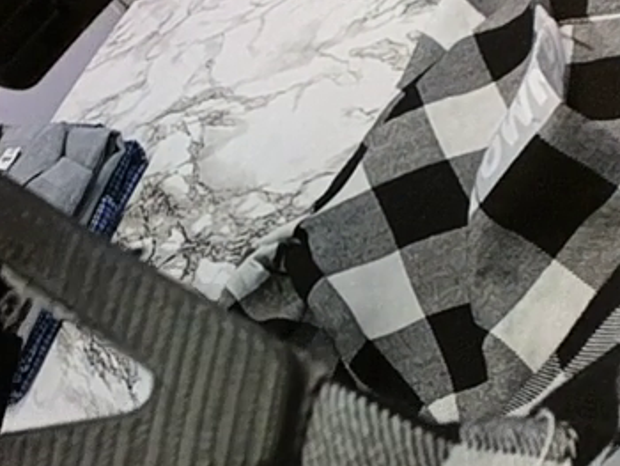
Tell me how far it is between the surface at 394,364 and the surface at 434,123.
a: 12 centimeters
b: 48 centimeters
c: 24 centimeters

a

How far is the surface at 394,364 from me, looking through this camera?
a: 14 centimeters
b: 24 centimeters
c: 5 centimeters
d: 8 centimeters

b

Assess if the surface at 355,431 is at a larger distance from the camera than the surface at 275,224.
a: No
b: Yes

a

